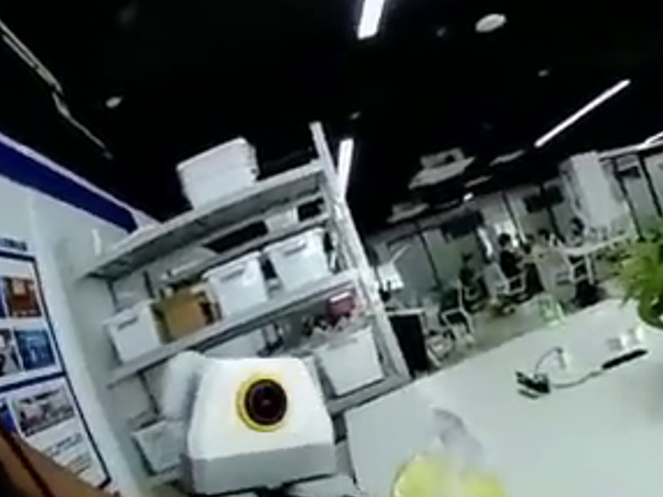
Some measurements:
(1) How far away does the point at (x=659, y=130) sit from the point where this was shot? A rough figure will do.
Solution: Maybe 4.50 meters.
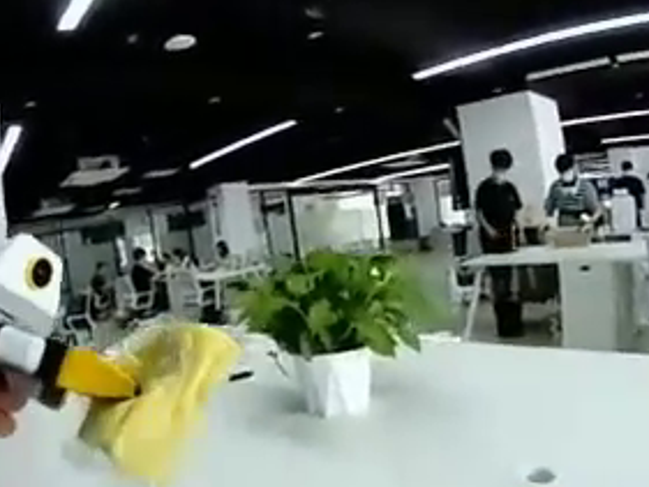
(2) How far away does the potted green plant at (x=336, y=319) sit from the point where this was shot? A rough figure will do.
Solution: Maybe 0.83 meters.
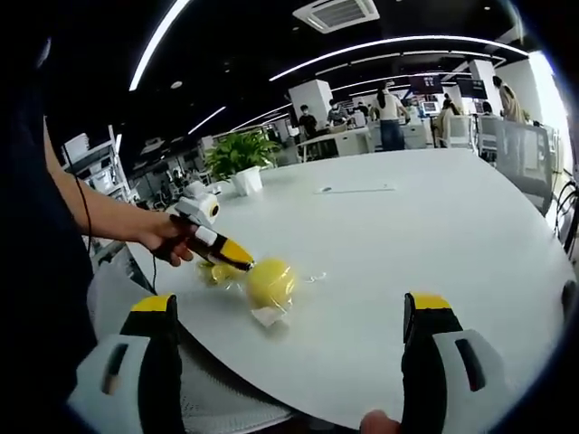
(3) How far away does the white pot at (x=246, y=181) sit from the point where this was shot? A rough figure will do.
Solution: Maybe 0.92 meters.
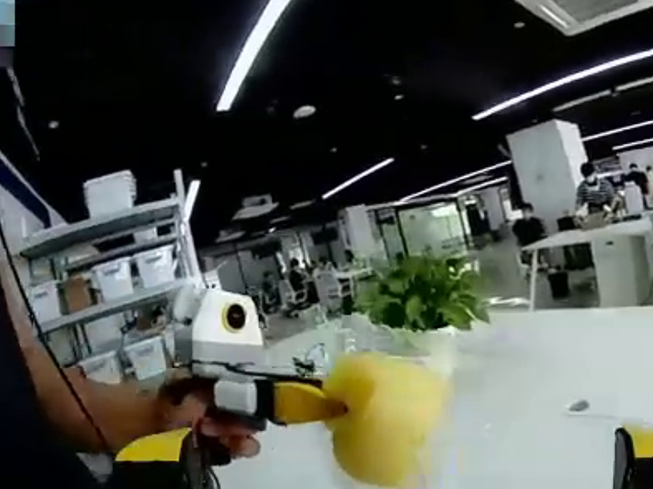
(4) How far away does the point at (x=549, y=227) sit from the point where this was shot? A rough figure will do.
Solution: Maybe 4.37 meters.
